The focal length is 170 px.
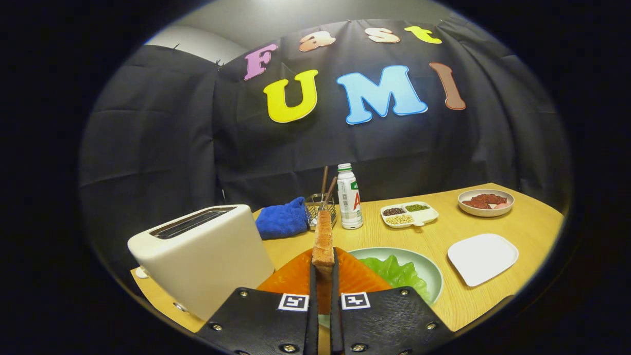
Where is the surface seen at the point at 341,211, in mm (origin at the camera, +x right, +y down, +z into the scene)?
(75, 113, 475)

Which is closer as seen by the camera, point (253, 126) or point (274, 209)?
point (274, 209)

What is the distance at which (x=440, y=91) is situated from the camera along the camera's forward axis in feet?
1.691

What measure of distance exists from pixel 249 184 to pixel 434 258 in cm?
95.7

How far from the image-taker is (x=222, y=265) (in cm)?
16.4

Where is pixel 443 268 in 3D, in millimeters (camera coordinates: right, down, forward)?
(220, 181, 185)

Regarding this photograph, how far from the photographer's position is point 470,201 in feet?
1.235

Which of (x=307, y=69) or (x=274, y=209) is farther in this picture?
(x=307, y=69)

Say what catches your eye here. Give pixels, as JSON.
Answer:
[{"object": "white square plate", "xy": [483, 258]}, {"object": "black cloth backdrop", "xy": [156, 145]}, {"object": "wooden table", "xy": [527, 222]}]

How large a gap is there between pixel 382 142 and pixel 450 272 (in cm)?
60.7

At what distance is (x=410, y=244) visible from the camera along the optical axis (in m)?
0.307

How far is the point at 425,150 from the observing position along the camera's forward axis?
0.601 m

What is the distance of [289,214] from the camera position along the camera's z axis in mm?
510

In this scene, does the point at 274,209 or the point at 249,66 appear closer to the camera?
the point at 274,209

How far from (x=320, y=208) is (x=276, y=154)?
1.545 ft

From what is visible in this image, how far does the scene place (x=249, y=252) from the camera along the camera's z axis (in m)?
0.227

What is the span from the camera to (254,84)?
33.94 inches

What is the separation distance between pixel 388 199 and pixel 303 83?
78.2 cm
